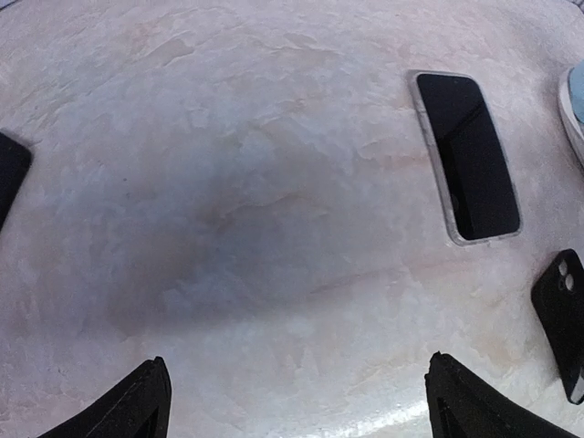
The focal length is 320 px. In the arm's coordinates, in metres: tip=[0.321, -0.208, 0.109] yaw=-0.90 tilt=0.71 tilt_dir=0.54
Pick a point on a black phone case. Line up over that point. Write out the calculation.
Black phone case: pixel (558, 305)
Where the gripper would land: (278, 341)
Error right in the picture ≈ 0.250 m
Error up in the picture ≈ 0.000 m
Picture right, in the arm's axes = (cos(yaw), sin(yaw)) = (cos(-0.90), sin(-0.90)) = (0.622, -0.783)
Picture up, in the arm's axes = (-sin(yaw), cos(yaw)) = (0.783, 0.622)
Move = error right × picture right + error up × picture up = 0.250 × (0.622, -0.783) + 0.000 × (0.783, 0.622) = (0.155, -0.196) m
Goal = tip + move = (0.321, -0.208) + (0.155, -0.196) = (0.476, -0.404) m
Distance to move = √(0.155² + (-0.196)²) = 0.250 m
Lined up already (within 0.02 m)? 0.250 ≥ 0.02, so no
